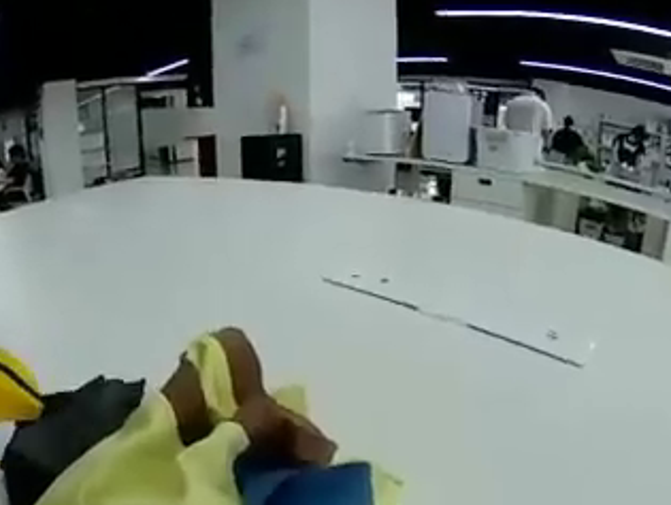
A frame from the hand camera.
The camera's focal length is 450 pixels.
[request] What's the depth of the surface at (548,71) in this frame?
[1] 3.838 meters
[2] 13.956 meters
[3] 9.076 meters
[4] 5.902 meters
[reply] 4
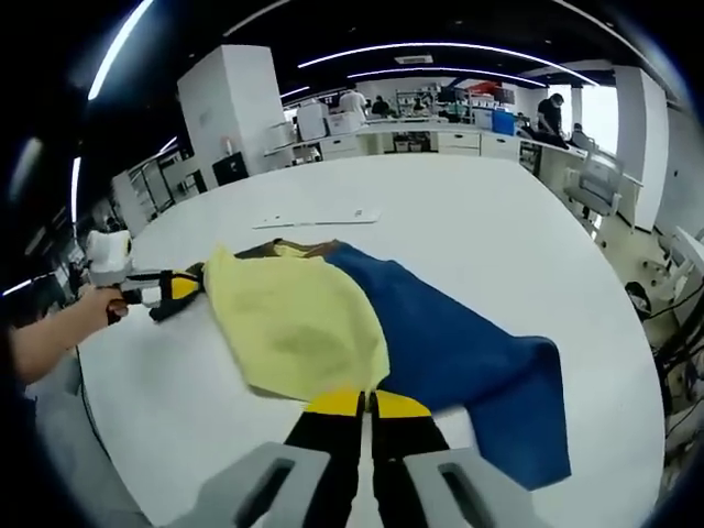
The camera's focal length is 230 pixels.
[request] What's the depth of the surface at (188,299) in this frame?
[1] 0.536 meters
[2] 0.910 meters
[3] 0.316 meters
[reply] 3
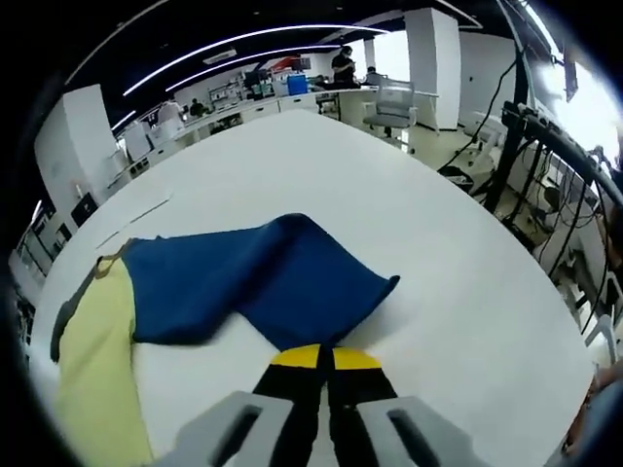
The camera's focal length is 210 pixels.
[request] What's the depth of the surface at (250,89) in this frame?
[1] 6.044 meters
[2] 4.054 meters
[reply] 2
